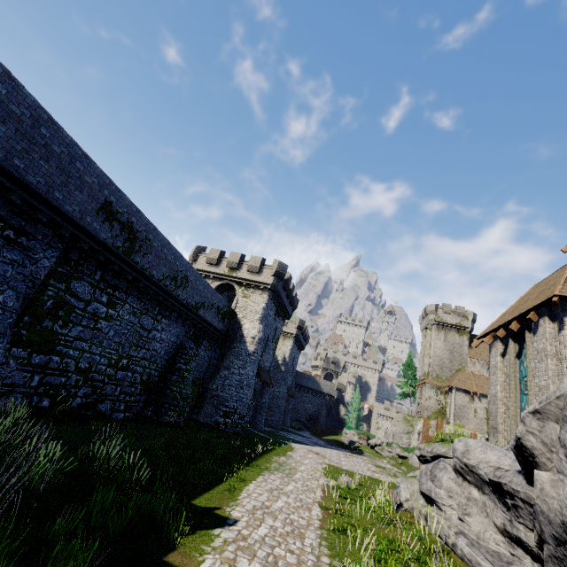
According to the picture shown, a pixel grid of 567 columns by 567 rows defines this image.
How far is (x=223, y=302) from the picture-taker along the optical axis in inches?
1014

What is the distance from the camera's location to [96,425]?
13.5 m

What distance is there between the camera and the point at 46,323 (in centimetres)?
1176

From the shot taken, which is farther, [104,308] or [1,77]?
[104,308]

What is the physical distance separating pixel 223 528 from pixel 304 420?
55808 millimetres

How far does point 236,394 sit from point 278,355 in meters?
21.9

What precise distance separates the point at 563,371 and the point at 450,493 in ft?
20.4

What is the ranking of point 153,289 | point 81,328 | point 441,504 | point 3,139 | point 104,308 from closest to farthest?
point 3,139 < point 441,504 < point 81,328 < point 104,308 < point 153,289

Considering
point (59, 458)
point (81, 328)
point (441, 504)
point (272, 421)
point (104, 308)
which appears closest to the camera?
point (59, 458)

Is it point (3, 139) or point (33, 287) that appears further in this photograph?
point (33, 287)

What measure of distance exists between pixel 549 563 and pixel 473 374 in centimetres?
4729

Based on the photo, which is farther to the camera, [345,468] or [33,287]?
[345,468]

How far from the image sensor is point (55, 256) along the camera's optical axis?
11.6 meters

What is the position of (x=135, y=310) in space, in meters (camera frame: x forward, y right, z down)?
(16.31, -8.54, 1.55)

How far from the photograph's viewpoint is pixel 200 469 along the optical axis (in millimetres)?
12078

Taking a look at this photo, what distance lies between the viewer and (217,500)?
373 inches

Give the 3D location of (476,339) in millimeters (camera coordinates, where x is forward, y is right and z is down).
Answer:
(17125, 11640, 3398)

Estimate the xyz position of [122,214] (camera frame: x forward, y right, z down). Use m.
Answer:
(13.69, -7.76, -3.31)

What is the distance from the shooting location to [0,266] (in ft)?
31.1

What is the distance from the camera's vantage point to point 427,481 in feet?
39.2

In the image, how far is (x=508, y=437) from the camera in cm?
1293

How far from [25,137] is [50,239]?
3.63 m

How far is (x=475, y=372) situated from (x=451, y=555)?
47.7 m
